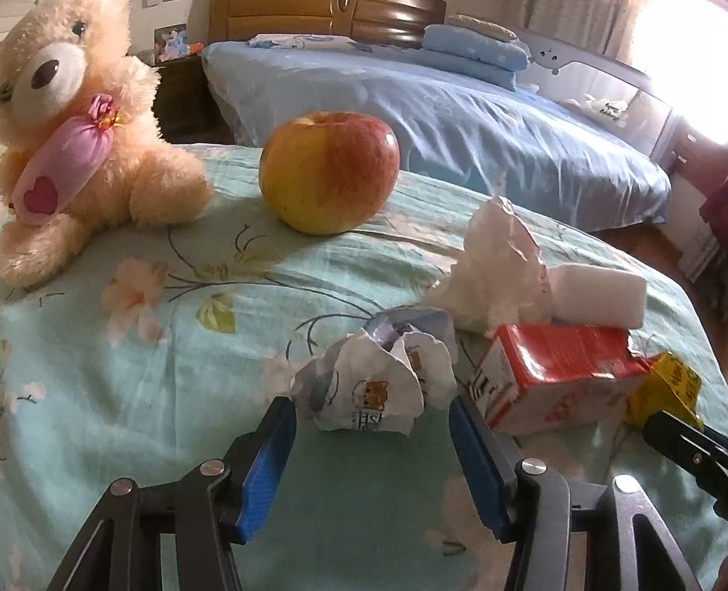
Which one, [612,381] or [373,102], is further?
[373,102]

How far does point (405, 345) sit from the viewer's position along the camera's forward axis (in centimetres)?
12.3

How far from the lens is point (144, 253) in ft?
0.659

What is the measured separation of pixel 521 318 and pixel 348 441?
0.100 metres

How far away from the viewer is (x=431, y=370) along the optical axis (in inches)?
4.87

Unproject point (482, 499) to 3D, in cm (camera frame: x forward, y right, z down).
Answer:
(7.4, 3.2, 5.5)

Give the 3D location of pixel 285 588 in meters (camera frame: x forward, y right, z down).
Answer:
(0.087, -0.031, 0.110)

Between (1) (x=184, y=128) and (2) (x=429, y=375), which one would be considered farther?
(1) (x=184, y=128)

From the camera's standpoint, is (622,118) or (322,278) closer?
(322,278)

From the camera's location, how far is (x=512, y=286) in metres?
0.151

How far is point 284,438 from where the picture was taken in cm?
9.9

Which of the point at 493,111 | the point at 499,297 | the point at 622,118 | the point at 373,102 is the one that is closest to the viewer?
the point at 499,297

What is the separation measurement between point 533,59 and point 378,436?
234.1 cm

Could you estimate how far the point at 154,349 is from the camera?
0.499 ft

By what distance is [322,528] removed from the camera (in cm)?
10.8

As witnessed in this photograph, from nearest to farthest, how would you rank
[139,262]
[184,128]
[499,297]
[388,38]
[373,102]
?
[499,297], [139,262], [373,102], [184,128], [388,38]

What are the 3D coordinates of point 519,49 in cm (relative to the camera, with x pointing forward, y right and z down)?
(114.5, 72.3, -119.8)

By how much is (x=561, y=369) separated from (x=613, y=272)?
63 mm

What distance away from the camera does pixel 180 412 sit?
0.132 metres

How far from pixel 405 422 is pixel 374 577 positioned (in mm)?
66

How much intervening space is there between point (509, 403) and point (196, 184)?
237 mm

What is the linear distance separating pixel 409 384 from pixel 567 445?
0.109 meters

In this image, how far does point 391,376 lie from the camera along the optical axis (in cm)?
11.3
